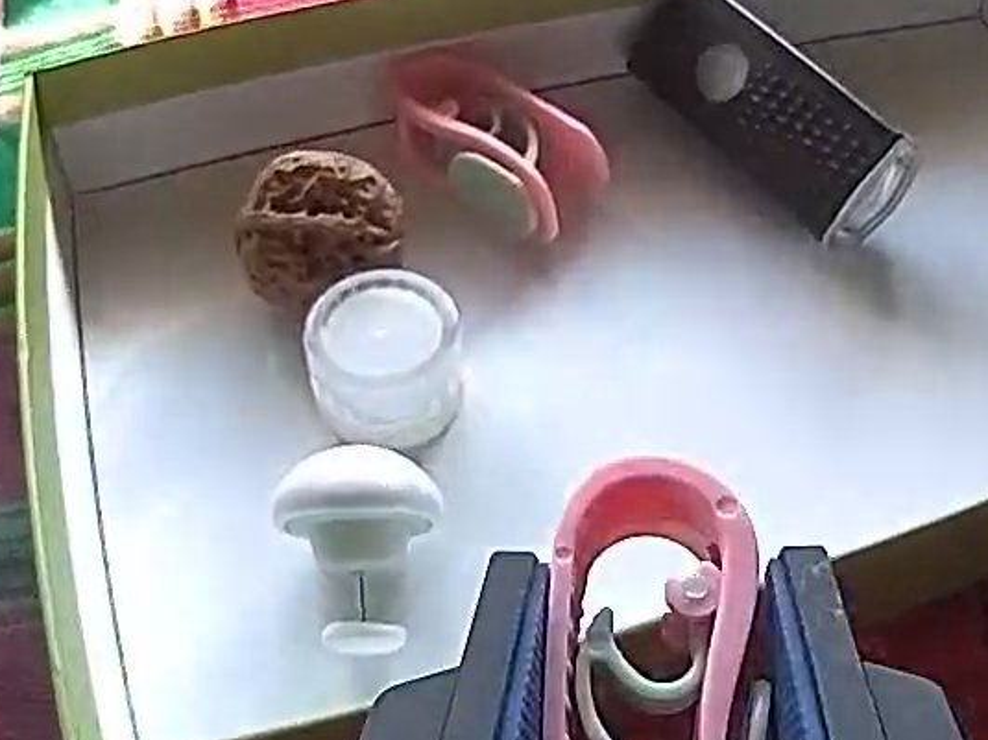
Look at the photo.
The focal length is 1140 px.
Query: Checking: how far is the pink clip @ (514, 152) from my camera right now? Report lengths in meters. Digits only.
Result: 0.219
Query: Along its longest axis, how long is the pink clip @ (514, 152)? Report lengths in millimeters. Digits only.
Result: 49
